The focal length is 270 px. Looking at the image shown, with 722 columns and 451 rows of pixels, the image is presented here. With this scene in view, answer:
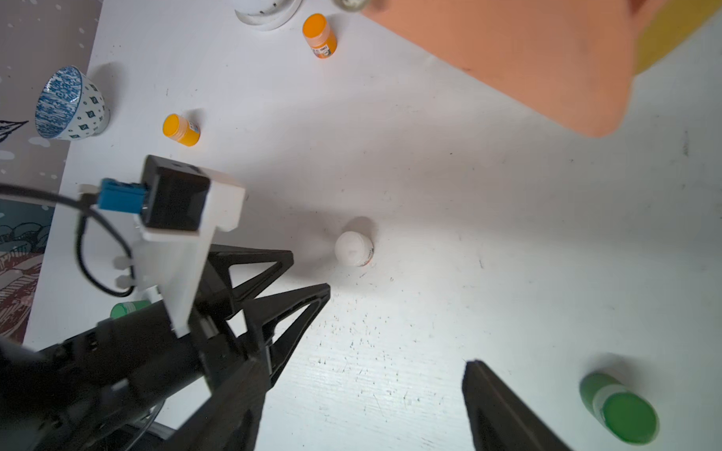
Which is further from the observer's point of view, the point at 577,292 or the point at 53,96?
the point at 53,96

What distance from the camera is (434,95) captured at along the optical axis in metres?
0.300

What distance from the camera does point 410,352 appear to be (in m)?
0.270

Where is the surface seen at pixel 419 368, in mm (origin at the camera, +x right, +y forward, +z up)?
(58, 265, -133)

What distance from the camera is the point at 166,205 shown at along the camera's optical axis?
0.443ft

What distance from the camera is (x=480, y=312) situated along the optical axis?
0.256m

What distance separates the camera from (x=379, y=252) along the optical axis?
0.964 ft

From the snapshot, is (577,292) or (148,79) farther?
(148,79)

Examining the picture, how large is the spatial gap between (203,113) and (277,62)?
0.457 ft

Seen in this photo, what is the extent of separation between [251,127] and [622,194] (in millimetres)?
424

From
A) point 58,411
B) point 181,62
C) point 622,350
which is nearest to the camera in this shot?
point 58,411

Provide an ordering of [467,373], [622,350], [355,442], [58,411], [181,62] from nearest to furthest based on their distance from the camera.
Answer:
[467,373] → [58,411] → [622,350] → [355,442] → [181,62]

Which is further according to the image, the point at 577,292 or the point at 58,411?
the point at 577,292

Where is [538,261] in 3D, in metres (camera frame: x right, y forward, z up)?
(0.165, 0.247, -0.031)

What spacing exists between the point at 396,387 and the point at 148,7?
0.721 meters

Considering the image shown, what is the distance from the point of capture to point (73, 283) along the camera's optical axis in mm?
446

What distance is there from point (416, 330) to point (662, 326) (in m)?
0.197

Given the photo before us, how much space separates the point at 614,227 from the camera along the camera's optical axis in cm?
23.3

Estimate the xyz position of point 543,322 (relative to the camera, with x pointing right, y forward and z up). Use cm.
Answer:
(16.4, 24.0, -8.2)

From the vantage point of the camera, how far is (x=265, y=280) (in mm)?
257

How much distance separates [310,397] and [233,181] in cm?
24.4

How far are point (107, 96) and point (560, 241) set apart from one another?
0.740 metres

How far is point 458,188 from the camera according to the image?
278 millimetres
